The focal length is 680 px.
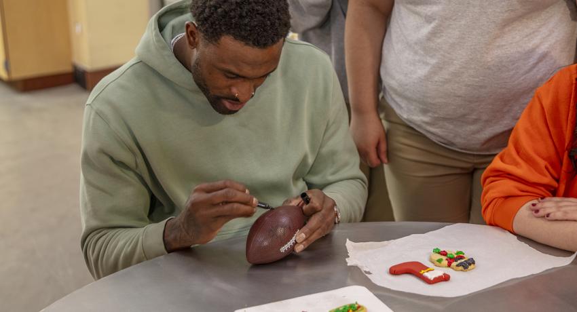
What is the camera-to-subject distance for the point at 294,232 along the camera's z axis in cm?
140

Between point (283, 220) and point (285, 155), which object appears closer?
point (283, 220)

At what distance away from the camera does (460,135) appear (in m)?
1.88

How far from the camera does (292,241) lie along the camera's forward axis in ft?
4.58

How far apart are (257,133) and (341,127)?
0.26m

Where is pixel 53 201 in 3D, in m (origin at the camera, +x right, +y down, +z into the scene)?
(-1.29, 0.25, 3.75)

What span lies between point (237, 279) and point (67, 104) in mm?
4431

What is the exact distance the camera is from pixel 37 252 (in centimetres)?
321

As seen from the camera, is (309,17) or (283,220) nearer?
(283,220)

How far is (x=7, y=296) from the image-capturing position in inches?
111

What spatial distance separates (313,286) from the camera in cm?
129

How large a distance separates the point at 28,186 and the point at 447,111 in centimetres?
284

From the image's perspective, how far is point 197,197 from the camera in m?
1.34

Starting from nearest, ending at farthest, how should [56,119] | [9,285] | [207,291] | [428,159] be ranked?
[207,291] → [428,159] → [9,285] → [56,119]

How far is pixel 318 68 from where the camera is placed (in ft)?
5.87

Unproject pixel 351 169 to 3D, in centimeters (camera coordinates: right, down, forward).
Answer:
(17, 4, 181)

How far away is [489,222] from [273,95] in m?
0.60

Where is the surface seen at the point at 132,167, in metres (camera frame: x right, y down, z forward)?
(-0.36, 0.03, 1.55)

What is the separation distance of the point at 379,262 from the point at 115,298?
0.52m

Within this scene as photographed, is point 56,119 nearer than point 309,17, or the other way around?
point 309,17

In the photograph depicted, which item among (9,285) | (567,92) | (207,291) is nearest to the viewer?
(207,291)

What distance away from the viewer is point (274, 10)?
4.64 feet

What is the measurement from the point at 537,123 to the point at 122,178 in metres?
0.97
